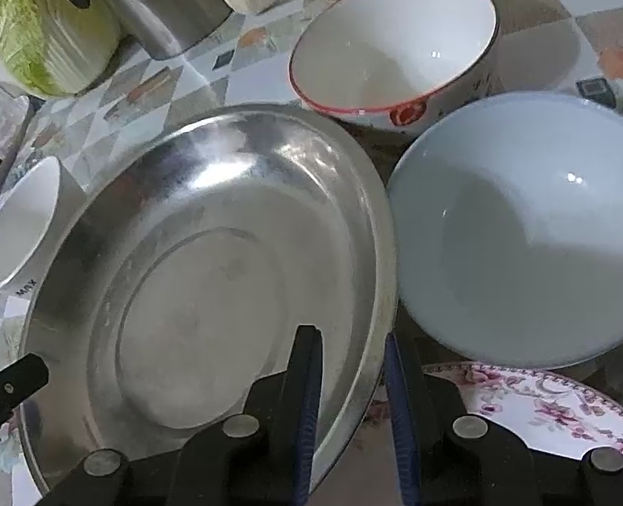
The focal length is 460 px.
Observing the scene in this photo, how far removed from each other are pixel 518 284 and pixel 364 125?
9.8 centimetres

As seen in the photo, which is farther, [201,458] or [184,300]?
[184,300]

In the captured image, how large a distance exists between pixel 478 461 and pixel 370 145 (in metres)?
0.18

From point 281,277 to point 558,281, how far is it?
12.4 cm

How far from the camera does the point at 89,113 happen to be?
47.6 centimetres

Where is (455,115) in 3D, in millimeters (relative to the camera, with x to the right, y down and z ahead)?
(60, -57, 178)

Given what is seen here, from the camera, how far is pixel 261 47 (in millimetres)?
363

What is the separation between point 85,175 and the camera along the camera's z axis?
0.40 metres

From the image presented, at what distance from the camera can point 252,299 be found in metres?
0.22

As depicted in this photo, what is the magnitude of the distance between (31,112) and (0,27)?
0.676 ft

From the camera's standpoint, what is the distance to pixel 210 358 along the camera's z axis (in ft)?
0.70

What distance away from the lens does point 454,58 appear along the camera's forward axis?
0.25 metres

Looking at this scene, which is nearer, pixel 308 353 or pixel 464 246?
pixel 308 353

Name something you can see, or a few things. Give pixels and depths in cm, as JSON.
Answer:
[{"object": "steel basin", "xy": [203, 284], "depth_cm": 23.8}, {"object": "floral plate", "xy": [596, 432], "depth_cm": 13.2}]

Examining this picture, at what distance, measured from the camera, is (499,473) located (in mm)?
64

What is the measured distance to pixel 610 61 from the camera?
0.21 metres

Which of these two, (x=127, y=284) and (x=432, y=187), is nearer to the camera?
(x=432, y=187)

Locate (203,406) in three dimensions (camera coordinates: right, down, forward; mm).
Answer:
(-52, 73, 204)
